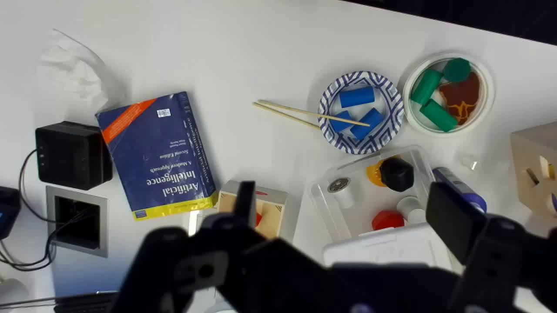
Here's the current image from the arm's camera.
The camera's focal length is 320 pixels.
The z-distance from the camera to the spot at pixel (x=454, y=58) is 55.5 cm.
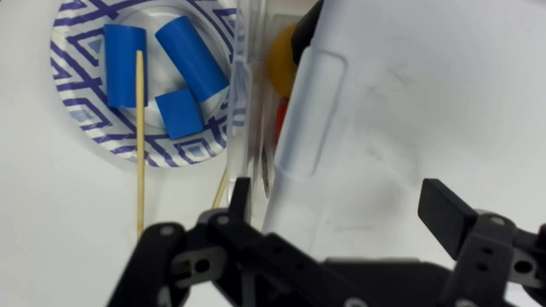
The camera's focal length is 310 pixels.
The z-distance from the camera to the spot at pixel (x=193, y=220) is 30.6 cm.
